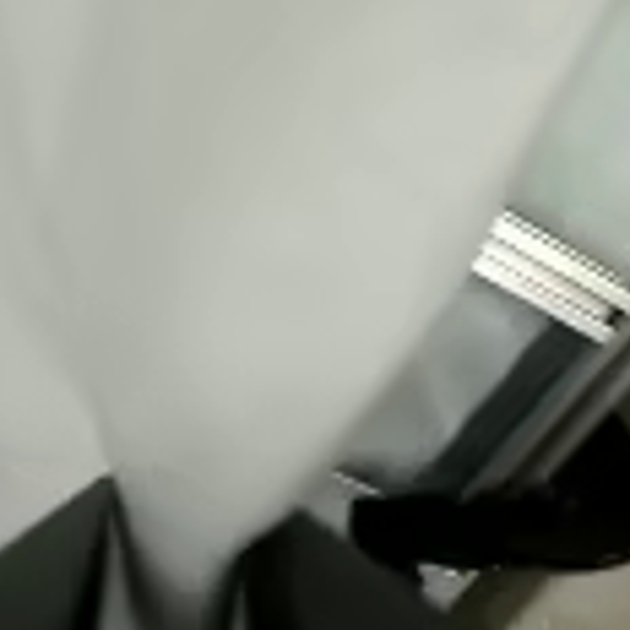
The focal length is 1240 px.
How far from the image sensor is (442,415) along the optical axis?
491 mm

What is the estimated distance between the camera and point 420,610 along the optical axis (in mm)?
148

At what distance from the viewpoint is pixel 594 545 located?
522mm

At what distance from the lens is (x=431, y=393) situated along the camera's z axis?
486mm

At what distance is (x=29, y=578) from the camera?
0.490 feet

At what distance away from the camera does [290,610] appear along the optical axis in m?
0.151
